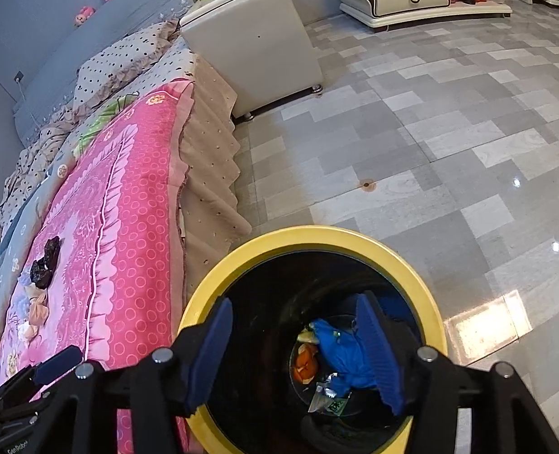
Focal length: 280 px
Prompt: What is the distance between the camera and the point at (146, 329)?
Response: approximately 29.5 cm

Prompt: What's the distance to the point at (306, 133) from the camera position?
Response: approximately 107.8 cm

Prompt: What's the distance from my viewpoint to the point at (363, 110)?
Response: approximately 102.8 cm

